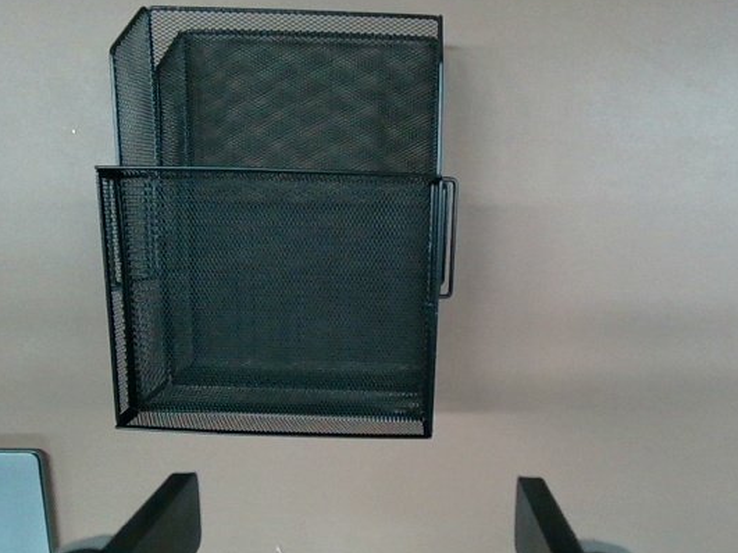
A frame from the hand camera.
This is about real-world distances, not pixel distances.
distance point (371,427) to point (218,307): 22.5 centimeters
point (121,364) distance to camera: 42.3 centimeters
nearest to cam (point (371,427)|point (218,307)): point (371,427)
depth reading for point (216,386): 52.0 centimeters
